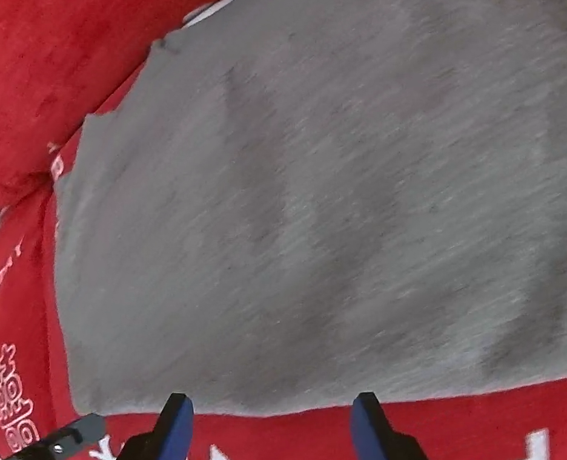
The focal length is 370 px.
**Question:** Is the point at (x=341, y=419) in excess of 6.5 centimeters from the lens?
**Answer:** yes

**Question:** What is the depth value of the point at (x=81, y=149)?
**Answer:** 32.3 centimeters

**Question:** Taking the point at (x=561, y=444) as the reference, how far behind it is the point at (x=301, y=402) in depth?
**Answer:** 5.9 centimeters

**Question:** how far past the point at (x=475, y=370) is the point at (x=338, y=36), depth-wise
**Answer:** 6.8 centimeters

**Question:** How far away does the point at (x=309, y=393) sit from the point where this was shot?
**Answer:** 16.1 centimeters

**Question:** Taking depth into account, what's the distance between the point at (x=561, y=444) and the point at (x=475, y=370)?
**Answer:** 5.4 centimeters

